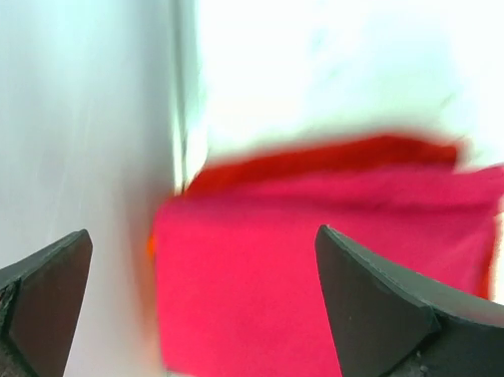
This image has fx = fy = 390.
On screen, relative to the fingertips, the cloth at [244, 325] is lower.
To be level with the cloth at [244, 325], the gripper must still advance 4cm.
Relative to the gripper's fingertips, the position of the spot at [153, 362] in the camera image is lower.
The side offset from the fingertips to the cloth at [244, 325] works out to 3cm right.
